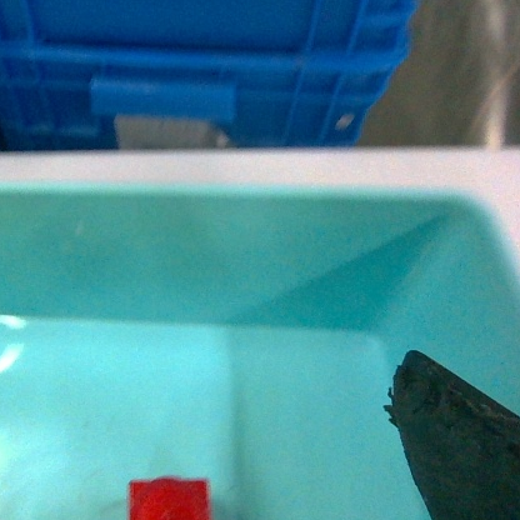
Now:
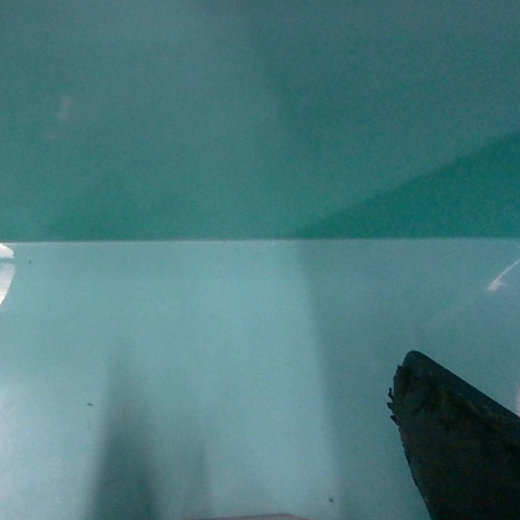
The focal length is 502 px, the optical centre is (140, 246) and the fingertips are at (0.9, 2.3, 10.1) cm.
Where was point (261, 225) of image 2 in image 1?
[202, 317]
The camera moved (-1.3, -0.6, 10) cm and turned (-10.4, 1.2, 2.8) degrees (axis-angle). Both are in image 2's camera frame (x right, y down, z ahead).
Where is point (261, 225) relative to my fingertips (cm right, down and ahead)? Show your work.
Same point in image 1: (202, 317)
Lens distortion: small
Without the rotation = (202, 317) rotated by (10.4, -1.2, -2.8) degrees = (192, 223)
Disparity in x = 192 - 261 = -69 px
Pixels from centre = 192 - 140 = 52 px
Depth = (focal length * move right - pixels from centre * move ahead) / disparity = (502 * (-1.3) - 52 * 10) / (-69) = (-652.6 - 520) / (-69) = -1172.6 / (-69) = 17.0 cm
Right of the camera = (x - centre x) * depth / focal length = (261 - 140) * 17.0 / 502 = 4.1 cm
Down from the camera = (y - centre y) * depth / focal length = (225 - 246) * 17.0 / 502 = -0.7 cm
Offset = (right, down, depth) - fingertips = (4.1, -0.7, 17.0) - (0.9, 2.3, 10.1) = (3.2, -3.0, 6.9) cm
If I closed now, would that point be between the fingertips? no
